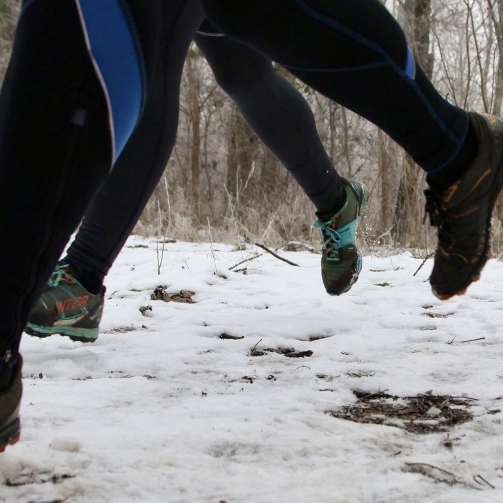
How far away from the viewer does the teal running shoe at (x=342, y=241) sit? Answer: Roughly 1.77 m from the viewpoint.
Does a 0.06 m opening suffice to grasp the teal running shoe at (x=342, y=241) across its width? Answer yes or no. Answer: No.
